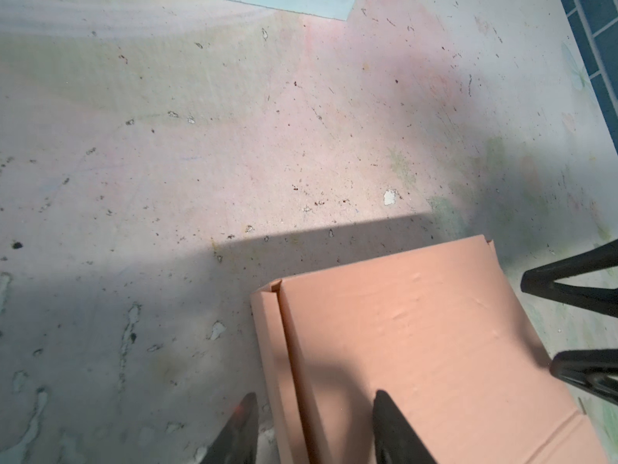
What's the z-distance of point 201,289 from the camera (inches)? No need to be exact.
5 in.

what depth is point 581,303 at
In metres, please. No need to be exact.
0.16 m.

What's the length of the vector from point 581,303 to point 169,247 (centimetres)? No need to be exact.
25 cm.

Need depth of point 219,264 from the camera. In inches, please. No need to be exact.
5 in.

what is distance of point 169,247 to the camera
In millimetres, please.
132 mm.

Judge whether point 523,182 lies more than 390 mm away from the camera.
No.

